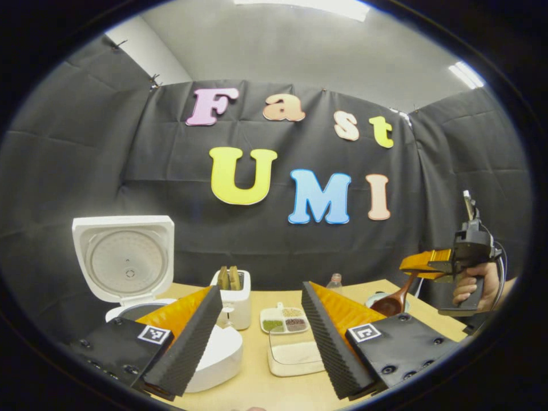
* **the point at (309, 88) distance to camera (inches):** 39.0
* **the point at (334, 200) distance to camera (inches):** 38.8
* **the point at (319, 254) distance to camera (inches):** 38.3
